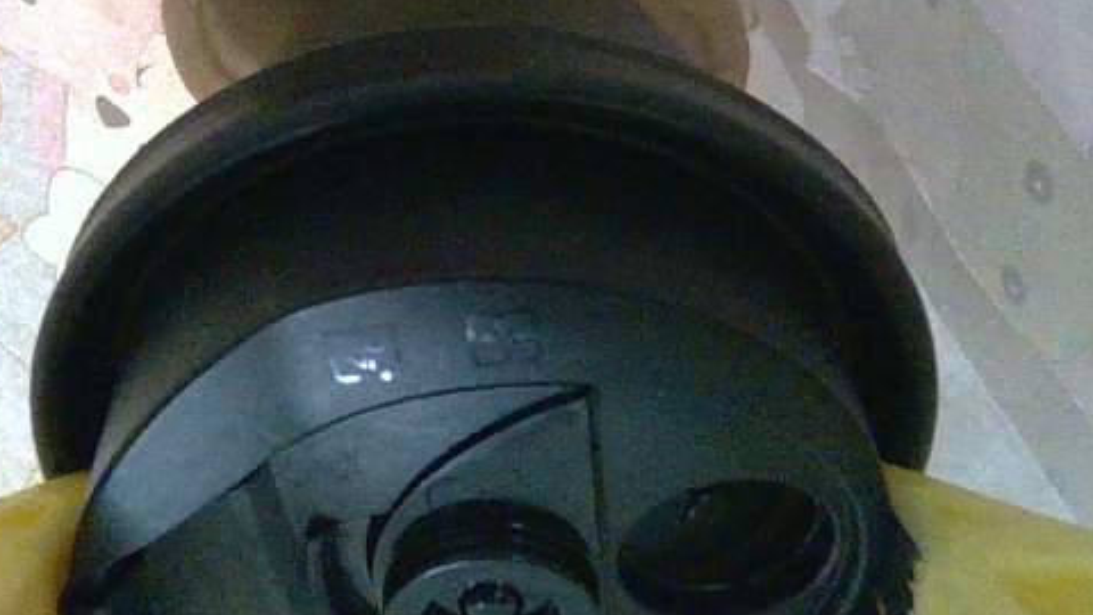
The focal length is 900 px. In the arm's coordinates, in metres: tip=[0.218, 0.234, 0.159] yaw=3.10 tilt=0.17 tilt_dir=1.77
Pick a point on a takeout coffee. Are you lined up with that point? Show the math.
Takeout coffee: pixel (481, 408)
Going straight down, the gripper lands at: (479, 518)
Gap right in the picture ≈ 0.000 m
Gap up in the picture ≈ 0.032 m
Picture right, in the arm's axes = (cos(yaw), sin(yaw)) = (cos(3.10), sin(3.10)) = (-0.999, 0.042)
Picture up, in the arm's axes = (-sin(yaw), cos(yaw)) = (-0.042, -0.999)
Move = gap right × picture right + gap up × picture up = 0.000 × (-0.999, 0.042) + 0.032 × (-0.042, -0.999) = (-0.001, -0.032) m
New position = tip + move = (0.218, 0.234) + (-0.001, -0.032) = (0.217, 0.202) m
Distance to move = √((-0.001)² + (-0.032)²) = 0.032 m
Lined up (within 0.02 m)? 0.032 ≥ 0.02, so no
